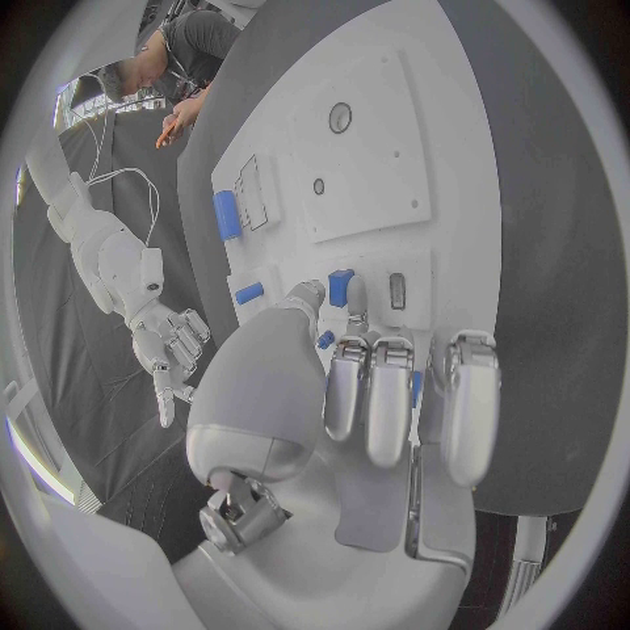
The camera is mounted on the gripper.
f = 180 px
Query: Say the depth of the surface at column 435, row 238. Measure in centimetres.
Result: 10.9 cm
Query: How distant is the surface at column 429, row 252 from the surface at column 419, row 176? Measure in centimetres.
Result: 4.4 cm
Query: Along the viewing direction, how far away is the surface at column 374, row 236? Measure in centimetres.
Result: 13.9 cm
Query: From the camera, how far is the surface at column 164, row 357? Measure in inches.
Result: 7.0 in
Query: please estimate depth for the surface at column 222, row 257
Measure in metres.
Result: 0.349 m
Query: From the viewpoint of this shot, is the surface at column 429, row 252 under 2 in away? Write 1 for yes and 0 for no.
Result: 0
